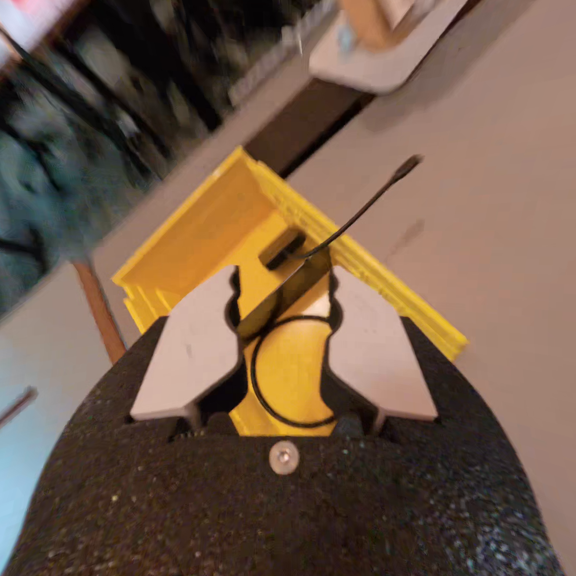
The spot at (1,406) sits 40.5 cm from the camera.
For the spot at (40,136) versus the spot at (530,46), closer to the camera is the spot at (530,46).
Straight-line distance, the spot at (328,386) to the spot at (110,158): 222.5 cm.
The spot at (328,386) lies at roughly 7.3 cm from the camera.
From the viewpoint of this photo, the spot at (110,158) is 168.3 cm away.
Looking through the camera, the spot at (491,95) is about 30.0 cm away.
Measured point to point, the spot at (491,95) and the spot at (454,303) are 26.1 cm apart.
